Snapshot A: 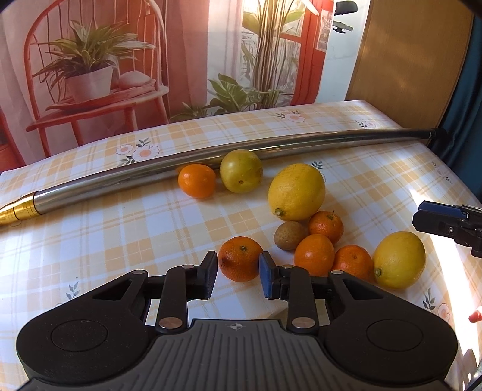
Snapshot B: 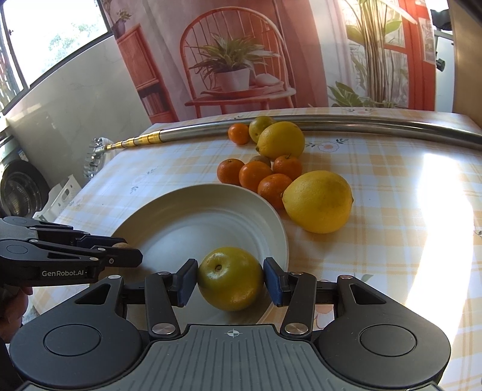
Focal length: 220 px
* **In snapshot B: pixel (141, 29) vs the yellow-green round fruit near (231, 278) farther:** pixel (141, 29)
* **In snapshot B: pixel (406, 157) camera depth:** 23.2 cm
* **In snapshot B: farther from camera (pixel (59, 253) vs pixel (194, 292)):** pixel (194, 292)
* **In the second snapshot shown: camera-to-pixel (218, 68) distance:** 71.6 cm
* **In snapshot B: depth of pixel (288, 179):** 22.5 cm
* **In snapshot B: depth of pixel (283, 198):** 20.4 cm
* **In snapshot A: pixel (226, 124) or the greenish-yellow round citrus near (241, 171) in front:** the greenish-yellow round citrus near (241, 171)
